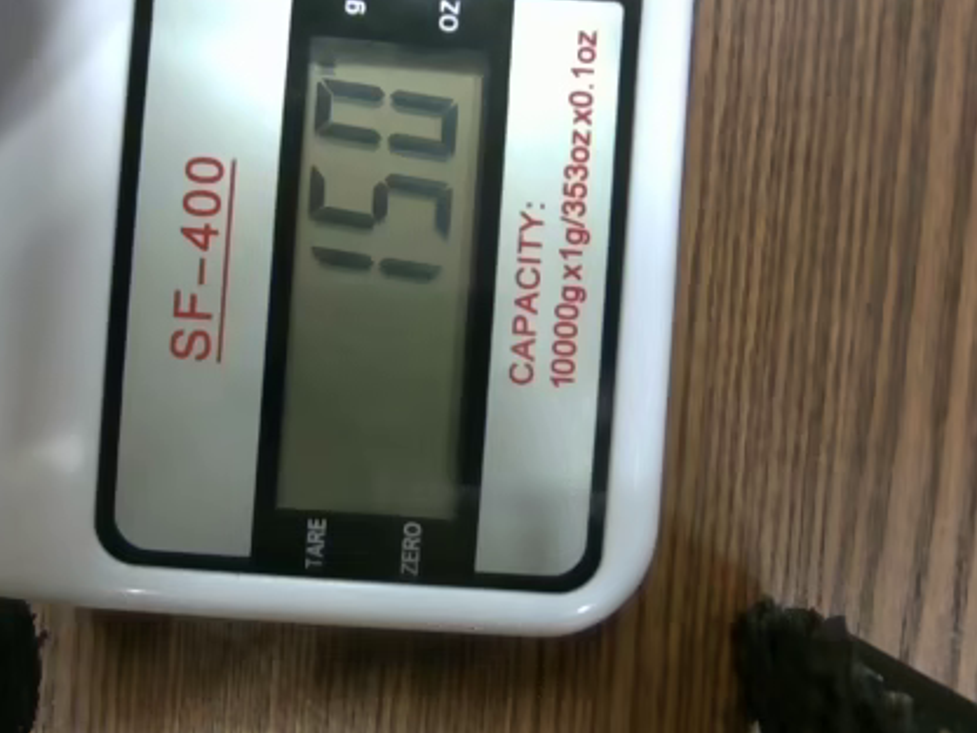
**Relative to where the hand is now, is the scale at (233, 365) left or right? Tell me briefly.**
Hmm, left.

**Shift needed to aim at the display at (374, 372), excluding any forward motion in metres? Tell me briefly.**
Correction is 0.003 meters left and 0.035 meters up.

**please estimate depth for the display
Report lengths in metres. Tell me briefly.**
About 0.084 meters.

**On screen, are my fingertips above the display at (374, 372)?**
No.

